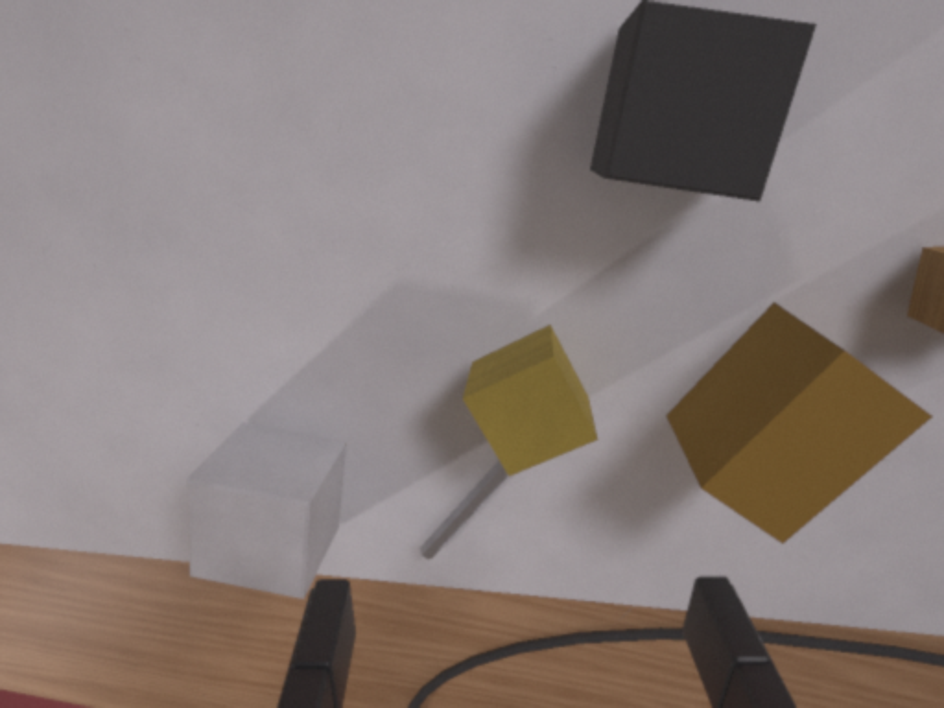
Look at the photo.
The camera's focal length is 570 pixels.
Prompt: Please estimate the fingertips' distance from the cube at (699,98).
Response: about 147 mm

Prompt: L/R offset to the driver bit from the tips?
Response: left: 15 mm

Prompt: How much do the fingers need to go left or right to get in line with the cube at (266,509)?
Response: left: 93 mm

